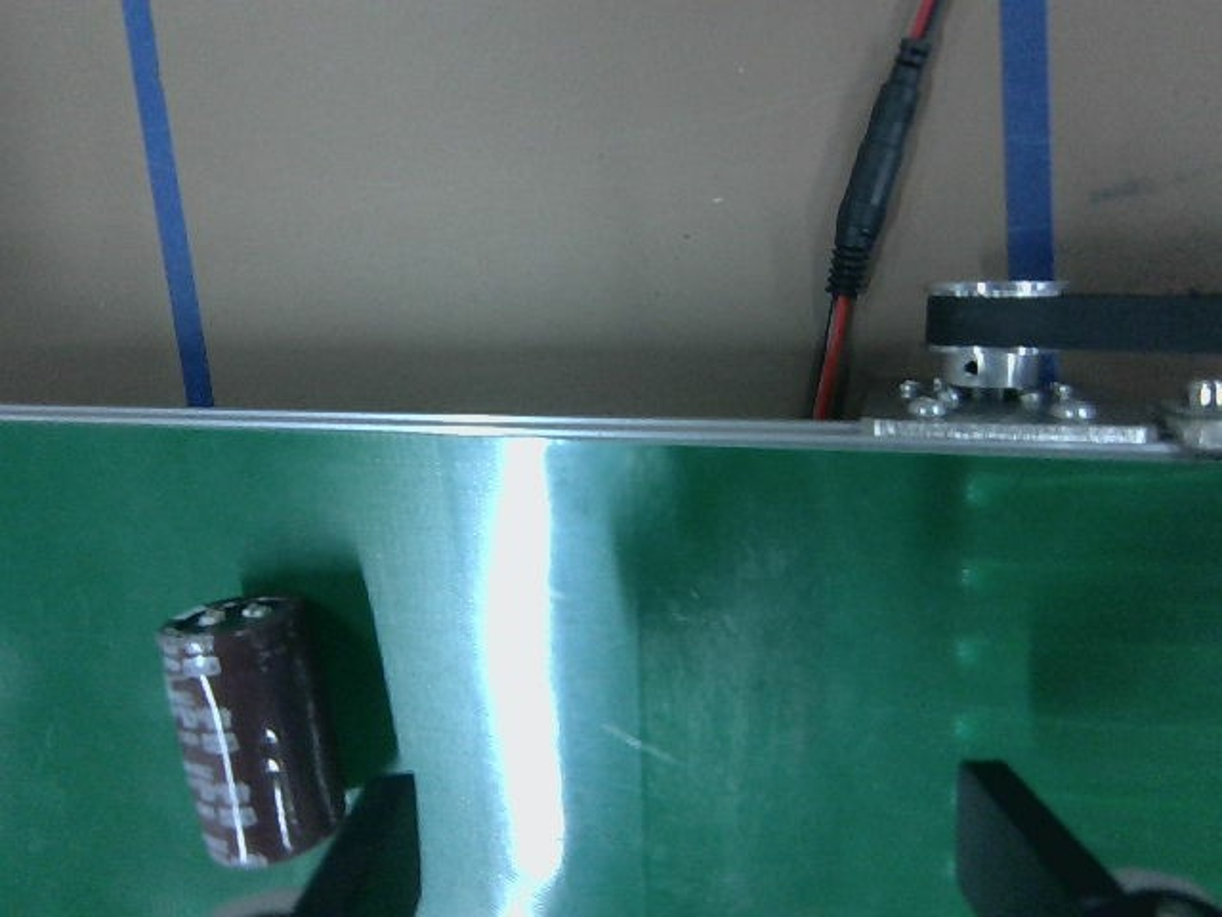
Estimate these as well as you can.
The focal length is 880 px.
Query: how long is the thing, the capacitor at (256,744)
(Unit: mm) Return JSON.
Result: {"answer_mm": 59}
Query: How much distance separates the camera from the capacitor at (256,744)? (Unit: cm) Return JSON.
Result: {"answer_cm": 19}
